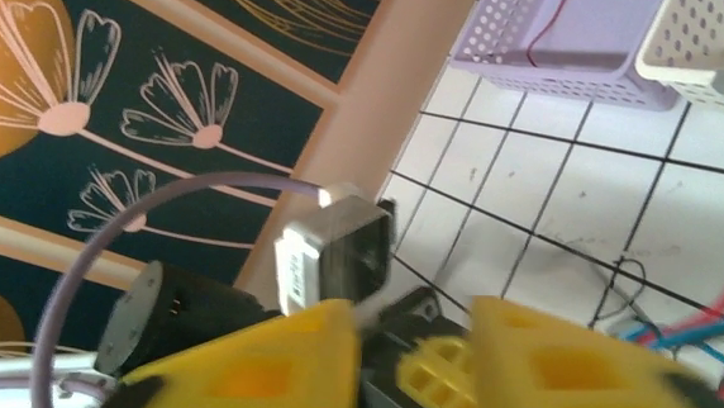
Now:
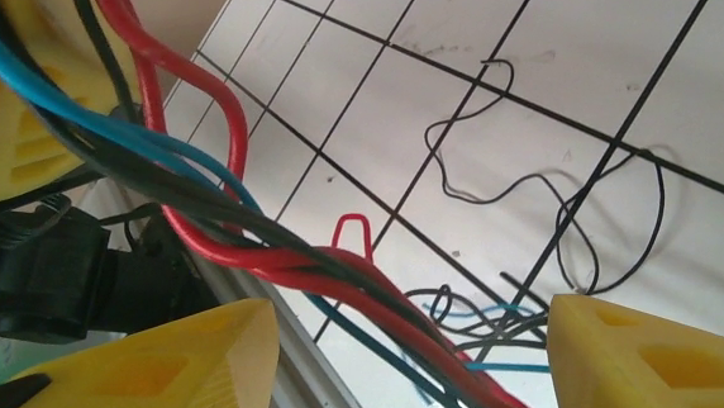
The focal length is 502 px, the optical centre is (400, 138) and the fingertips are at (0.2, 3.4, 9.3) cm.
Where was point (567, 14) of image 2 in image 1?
[683, 215]
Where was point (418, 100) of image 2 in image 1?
[569, 286]
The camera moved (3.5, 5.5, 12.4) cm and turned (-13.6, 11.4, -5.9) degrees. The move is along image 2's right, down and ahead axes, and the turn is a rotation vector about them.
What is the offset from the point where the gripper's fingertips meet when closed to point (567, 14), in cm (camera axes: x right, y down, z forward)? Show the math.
Match in image 1: (683, 215)
Lens distortion: small
With the camera's turn undone = (683, 215) rotated by (13.6, -11.4, 5.9) degrees = (558, 115)
Disparity in y = 115 − 14 = 101 px
Pixels from centre = 115 − 138 = -23 px
Depth = (focal length × move down − pixels from centre × move ahead) ÷ disparity = (502 × 5.5 − (-23) × 12.4) ÷ 101 = (2761 − (-285.2)) ÷ 101 = 3046.2 ÷ 101 = 30.2 cm
Right of the camera = (x − centre x) × depth ÷ focal length = (567 − 400) × 30.2 ÷ 502 = 10.0 cm
Down from the camera = (y − centre y) × depth ÷ focal length = (14 − 138) × 30.2 ÷ 502 = -7.5 cm
Offset = (right, down, depth) − fingertips = (10.0, -7.5, 30.2) − (0.2, 3.4, 9.3) = (9.8, -10.9, 20.9) cm
If I closed now, would that point be between the fingertips? no
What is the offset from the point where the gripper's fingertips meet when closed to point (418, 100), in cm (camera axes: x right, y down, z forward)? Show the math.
Match in image 1: (569, 286)
Lens distortion: small
With the camera's turn undone = (569, 286) rotated by (13.6, -11.4, 5.9) degrees = (450, 169)
Disparity in y = 169 − 100 = 69 px
Pixels from centre = 169 − 138 = 31 px
Depth = (focal length × move down − pixels from centre × move ahead) ÷ disparity = (502 × 5.5 − 31 × 12.4) ÷ 69 = (2761 − 384.4) ÷ 69 = 2376.6 ÷ 69 = 34.4 cm
Right of the camera = (x − centre x) × depth ÷ focal length = (418 − 400) × 34.4 ÷ 502 = 1.2 cm
Down from the camera = (y − centre y) × depth ÷ focal length = (100 − 138) × 34.4 ÷ 502 = -2.6 cm
Offset = (right, down, depth) − fingertips = (1.2, -2.6, 34.4) − (0.2, 3.4, 9.3) = (1.0, -6.0, 25.1) cm
If I closed now, would that point be between the fingertips? no
